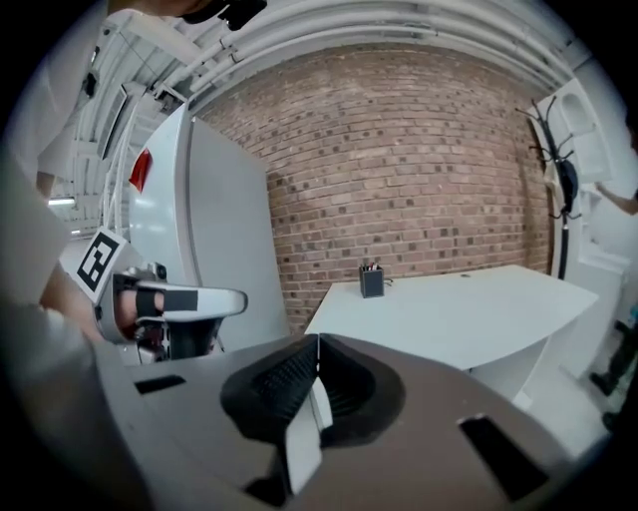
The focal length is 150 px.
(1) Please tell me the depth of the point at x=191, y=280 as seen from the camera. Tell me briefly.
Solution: Somewhere near 35.0 cm.
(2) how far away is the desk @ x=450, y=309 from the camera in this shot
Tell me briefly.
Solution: 41.8 cm from the camera.
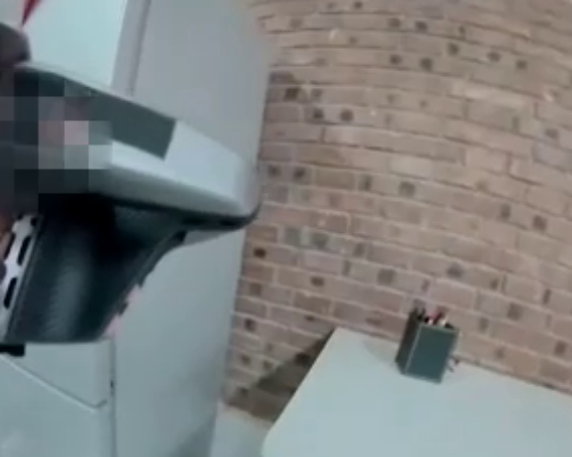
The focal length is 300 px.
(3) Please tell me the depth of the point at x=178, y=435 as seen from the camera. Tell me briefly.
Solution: Somewhere near 62.8 cm.
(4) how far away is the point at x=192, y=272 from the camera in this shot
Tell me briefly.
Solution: 61.1 cm from the camera.
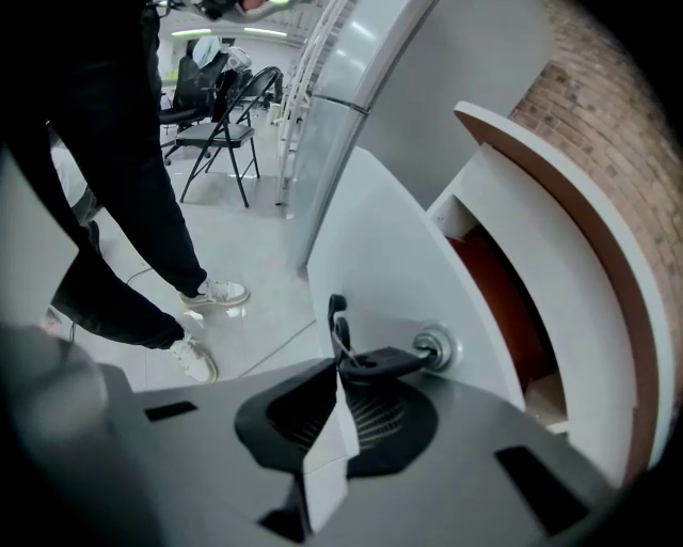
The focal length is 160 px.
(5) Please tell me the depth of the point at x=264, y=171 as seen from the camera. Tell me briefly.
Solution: Somewhere near 116.8 cm.
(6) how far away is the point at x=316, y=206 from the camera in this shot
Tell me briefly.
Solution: 50.5 cm from the camera.
